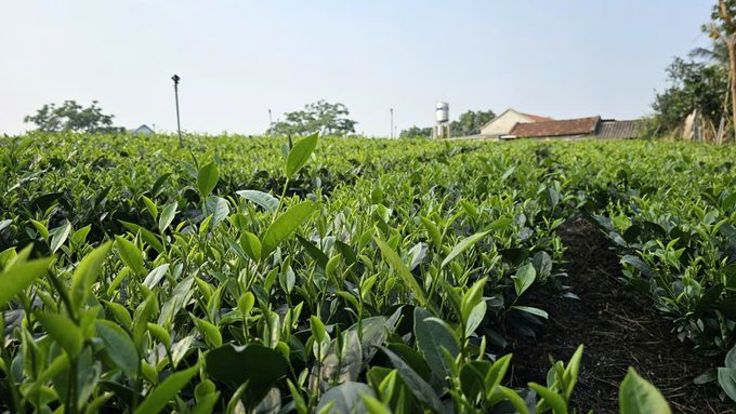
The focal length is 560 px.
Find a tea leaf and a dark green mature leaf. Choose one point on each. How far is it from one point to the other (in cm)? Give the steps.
Tea leaf: at (402, 270), depth ≈ 50.3 cm
Dark green mature leaf: at (247, 368), depth ≈ 46.1 cm
Gap in the image plane ≈ 15.1 cm
Depth gap = 50.3 − 46.1 = 4.2 cm
Straight-line distance = √(gap in the image plane² + depth gap²) = √(15.1² + 4.2²) = 15.7 cm
